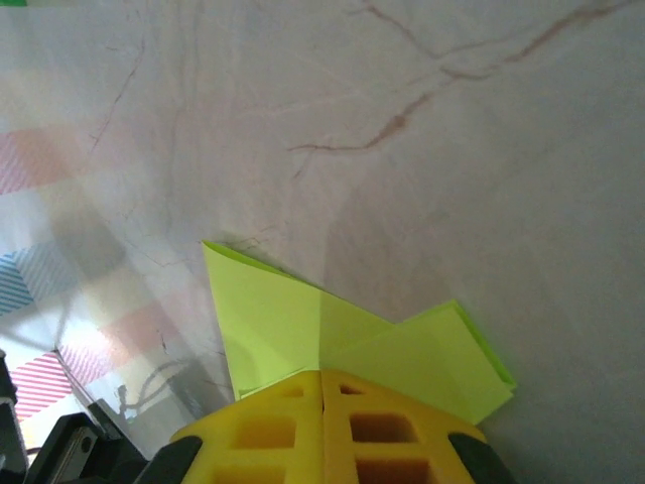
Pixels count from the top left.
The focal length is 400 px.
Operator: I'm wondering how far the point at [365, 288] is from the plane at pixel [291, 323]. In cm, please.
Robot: 2.8 centimeters
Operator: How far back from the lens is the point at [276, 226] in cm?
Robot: 8.4 centimeters
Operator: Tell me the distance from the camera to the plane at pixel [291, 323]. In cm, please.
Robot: 9.3 centimeters
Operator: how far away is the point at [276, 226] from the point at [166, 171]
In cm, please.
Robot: 4.6 centimeters
